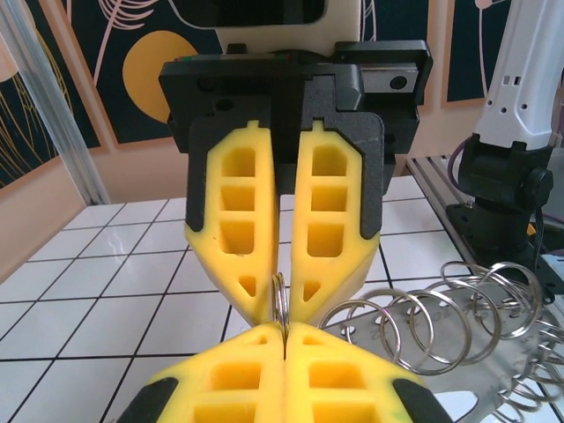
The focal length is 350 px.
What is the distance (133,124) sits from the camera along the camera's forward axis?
75.3cm

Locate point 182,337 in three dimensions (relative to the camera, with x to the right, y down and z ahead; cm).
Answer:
(-11.4, 14.4, 40.6)

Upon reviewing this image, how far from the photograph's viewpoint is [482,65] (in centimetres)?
63.6

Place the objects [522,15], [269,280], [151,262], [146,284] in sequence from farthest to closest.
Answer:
1. [151,262]
2. [146,284]
3. [522,15]
4. [269,280]

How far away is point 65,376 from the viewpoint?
380mm

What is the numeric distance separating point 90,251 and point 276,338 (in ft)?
2.024

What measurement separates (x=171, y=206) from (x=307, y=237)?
644 mm

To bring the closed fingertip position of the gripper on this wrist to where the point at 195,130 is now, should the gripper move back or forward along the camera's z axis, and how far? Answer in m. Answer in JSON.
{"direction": "forward", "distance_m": 0.021}

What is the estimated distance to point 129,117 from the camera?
2.446 feet

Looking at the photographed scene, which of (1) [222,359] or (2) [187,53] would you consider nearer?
(1) [222,359]

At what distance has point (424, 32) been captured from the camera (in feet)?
2.022

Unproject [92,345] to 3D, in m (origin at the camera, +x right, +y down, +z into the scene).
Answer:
(-0.225, 0.158, 0.415)

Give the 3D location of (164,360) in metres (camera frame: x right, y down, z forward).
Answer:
(-0.127, 0.162, 0.380)

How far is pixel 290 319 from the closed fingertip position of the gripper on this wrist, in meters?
0.006

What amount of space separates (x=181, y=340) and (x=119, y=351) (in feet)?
0.239

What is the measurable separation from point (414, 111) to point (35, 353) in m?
0.492

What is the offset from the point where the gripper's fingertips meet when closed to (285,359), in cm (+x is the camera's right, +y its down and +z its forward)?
(0.0, -0.4, -2.2)

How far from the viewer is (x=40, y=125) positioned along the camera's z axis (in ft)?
2.351

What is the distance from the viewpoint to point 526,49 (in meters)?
0.332

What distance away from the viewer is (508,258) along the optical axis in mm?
425

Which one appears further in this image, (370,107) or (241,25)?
(370,107)

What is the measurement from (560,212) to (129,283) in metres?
0.638

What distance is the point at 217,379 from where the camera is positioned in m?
0.072

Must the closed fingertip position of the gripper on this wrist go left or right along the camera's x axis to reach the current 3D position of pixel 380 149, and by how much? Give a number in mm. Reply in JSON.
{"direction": "right", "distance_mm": 30}

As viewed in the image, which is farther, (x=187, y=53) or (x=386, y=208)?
(x=187, y=53)

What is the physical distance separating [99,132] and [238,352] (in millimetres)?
824

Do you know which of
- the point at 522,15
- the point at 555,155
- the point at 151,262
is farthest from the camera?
the point at 555,155
